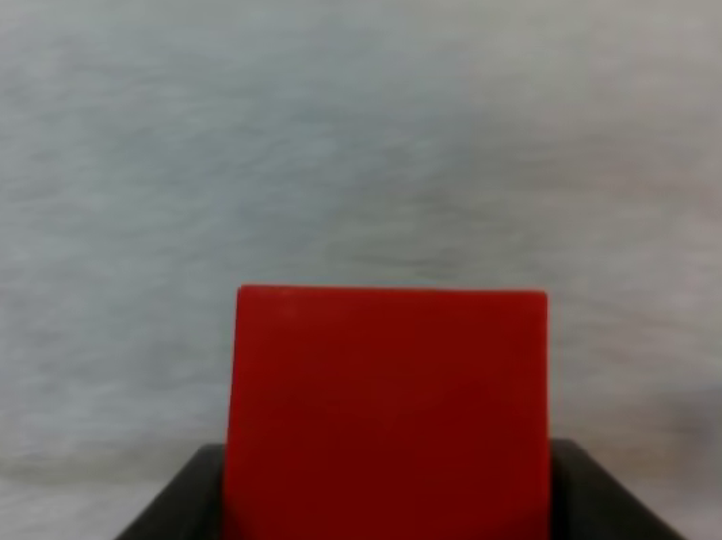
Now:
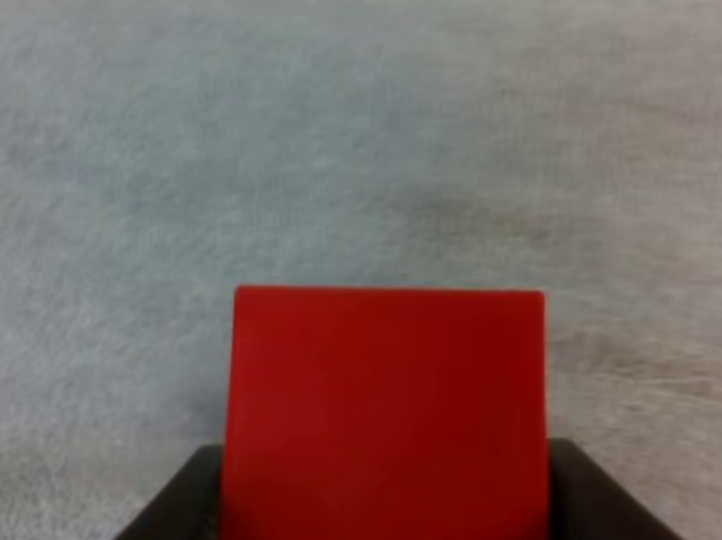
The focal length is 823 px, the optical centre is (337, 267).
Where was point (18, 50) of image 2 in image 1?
[510, 87]
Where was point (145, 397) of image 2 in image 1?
[644, 397]
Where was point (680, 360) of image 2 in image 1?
out of view
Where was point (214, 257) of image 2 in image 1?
[699, 281]
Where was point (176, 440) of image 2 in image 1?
[676, 438]
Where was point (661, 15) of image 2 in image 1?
out of view
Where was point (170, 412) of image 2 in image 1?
[668, 413]
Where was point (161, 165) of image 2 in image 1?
[645, 196]
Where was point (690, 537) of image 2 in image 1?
out of view
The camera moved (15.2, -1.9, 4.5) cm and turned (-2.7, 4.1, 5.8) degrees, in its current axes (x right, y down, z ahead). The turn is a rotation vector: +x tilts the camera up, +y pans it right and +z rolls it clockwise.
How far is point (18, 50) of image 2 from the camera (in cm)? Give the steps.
Match in image 1: (510, 87)
Lens distortion: small
Without the rotation = (510, 87) rotated by (2.7, -4.1, -5.8) degrees = (430, 35)
Parallax in x = 430 − 18 = 412 px
Pixels from centre = 430 − 337 = 93 px
Depth = (focal length × move right − pixels from centre × move ahead) / parallax = (823 × 15.2 − 93 × 4.5) / 412 = (12509.6 − 418.5) / 412 = 12091.1 / 412 = 29.3 cm
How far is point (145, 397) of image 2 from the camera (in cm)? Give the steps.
Match in image 1: (644, 397)
Lens distortion: small
Without the rotation = (644, 397) rotated by (2.7, -4.1, -5.8) degrees = (586, 327)
Parallax in x = 586 − 145 = 441 px
Pixels from centre = 586 − 337 = 249 px
Depth = (focal length × move right − pixels from centre × move ahead) / parallax = (823 × 15.2 − 249 × 4.5) / 441 = (12509.6 − 1120.5) / 441 = 11389.1 / 441 = 25.8 cm
